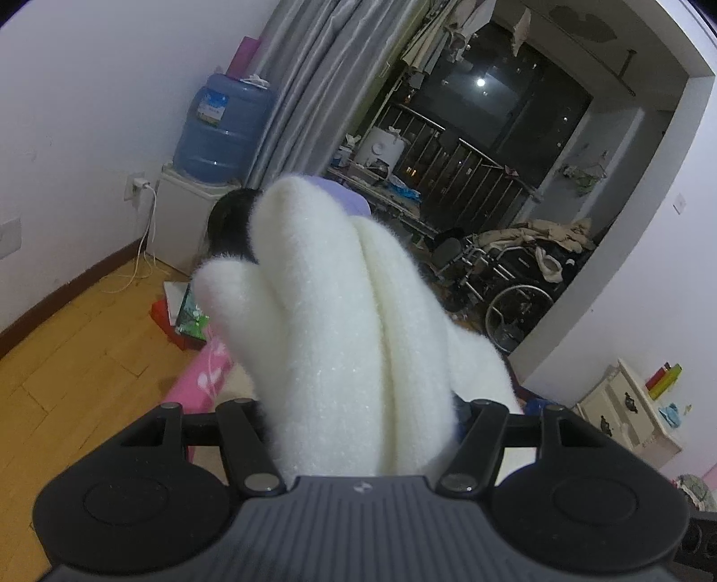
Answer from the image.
How far are point [142, 169] and point [500, 270] from each other? [cm] 197.9
Which one is closer up, point [142, 169] or point [394, 425]? point [394, 425]
Camera-to-point [629, 237] range? [cm] 128.9
Less than 150 cm between the lens and point [109, 320]? Answer yes or no. Yes.
Distance between point [291, 158] and point [394, 425] please
[cm] 134.6
